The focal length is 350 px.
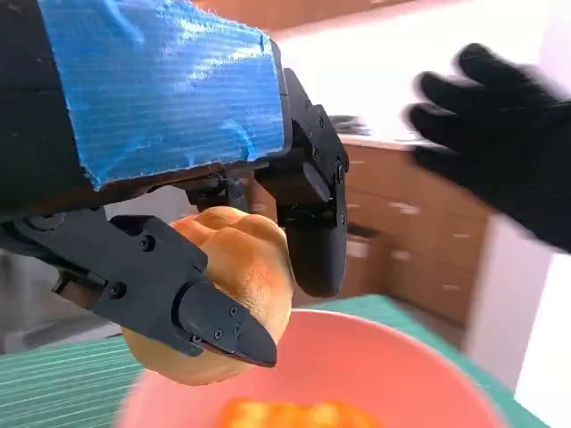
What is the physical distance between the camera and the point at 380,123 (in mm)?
2297

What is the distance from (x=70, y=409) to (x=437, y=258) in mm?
1817

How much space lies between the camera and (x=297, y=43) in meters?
2.70

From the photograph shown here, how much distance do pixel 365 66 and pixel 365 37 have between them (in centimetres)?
17.2

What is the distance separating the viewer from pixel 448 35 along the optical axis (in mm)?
1816

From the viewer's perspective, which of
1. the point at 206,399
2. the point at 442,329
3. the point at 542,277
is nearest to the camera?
the point at 206,399

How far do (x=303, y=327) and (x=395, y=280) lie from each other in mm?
1902

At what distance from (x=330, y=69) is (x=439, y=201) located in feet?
4.30

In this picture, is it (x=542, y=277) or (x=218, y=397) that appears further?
(x=542, y=277)

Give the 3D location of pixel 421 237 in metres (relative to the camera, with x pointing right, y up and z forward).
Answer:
(0.738, -0.115, 1.878)

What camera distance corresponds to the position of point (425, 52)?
1.94 m

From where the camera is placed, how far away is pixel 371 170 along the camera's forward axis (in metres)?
2.12

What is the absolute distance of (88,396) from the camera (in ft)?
0.99

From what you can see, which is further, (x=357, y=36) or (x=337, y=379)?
(x=357, y=36)

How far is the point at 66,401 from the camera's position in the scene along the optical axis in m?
0.30

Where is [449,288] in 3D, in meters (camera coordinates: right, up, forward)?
(0.844, -0.370, 1.782)

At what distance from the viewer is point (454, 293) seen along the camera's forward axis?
69.45 inches
